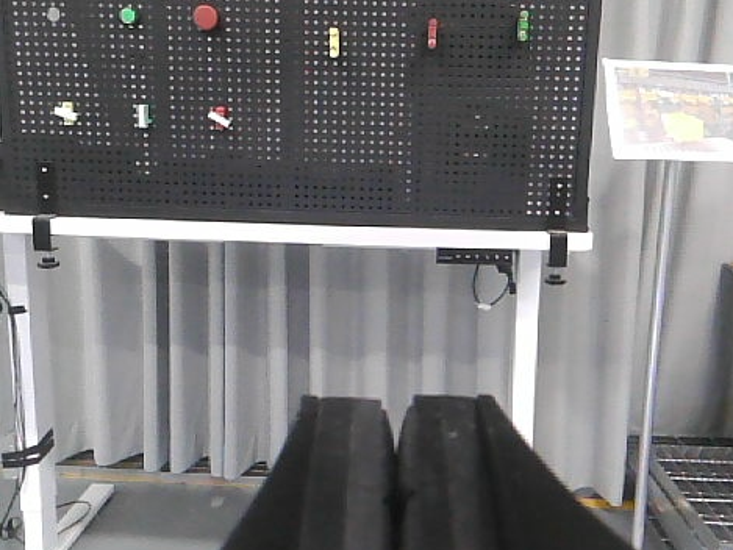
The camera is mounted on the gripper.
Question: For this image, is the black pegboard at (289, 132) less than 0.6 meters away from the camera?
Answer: no

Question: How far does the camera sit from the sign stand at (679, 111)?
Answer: ~1.47 meters

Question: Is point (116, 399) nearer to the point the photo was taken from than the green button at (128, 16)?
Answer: no

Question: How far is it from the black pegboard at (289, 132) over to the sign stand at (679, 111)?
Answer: ~0.76 meters

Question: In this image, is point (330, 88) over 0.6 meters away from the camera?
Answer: yes

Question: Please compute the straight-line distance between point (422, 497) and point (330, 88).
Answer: ~1.24 meters

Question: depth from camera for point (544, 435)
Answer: ~2.09 meters

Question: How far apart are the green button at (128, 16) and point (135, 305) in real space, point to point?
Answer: ~1.07 meters

